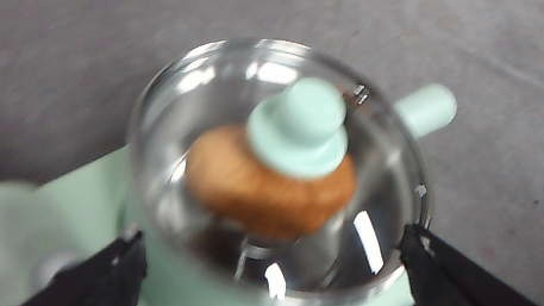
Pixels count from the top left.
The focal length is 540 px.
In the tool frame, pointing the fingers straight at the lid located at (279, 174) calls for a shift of 0.001 metres right and 0.052 metres down.
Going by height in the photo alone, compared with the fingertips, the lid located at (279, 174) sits higher.
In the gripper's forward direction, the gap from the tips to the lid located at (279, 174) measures 0.139 metres.
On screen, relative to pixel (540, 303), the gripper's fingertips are higher.
